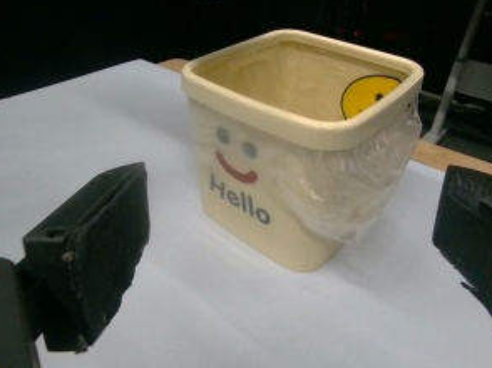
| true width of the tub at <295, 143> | 17.0 cm. |
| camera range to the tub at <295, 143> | 23.5 cm. |
